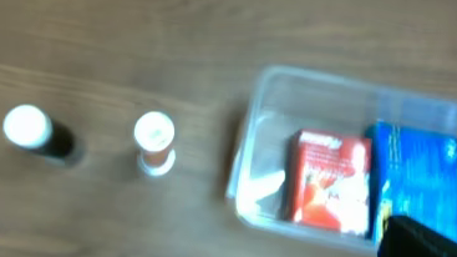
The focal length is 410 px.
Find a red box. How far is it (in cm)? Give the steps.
Pixel: (331, 156)
Edges: (329, 228), (334, 135)
Size in the image = sqrt((334 - 329)^2 + (228 - 135)^2) = 93 px
Actual size: about 8.7 cm
Depth = focal length * actual size / size in the image = 410 * 8.7 / 93 = 38.4 cm
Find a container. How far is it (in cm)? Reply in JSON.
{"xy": [301, 100], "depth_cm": 44.0}
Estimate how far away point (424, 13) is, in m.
0.480
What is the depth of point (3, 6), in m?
0.460
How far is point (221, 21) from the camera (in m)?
0.465
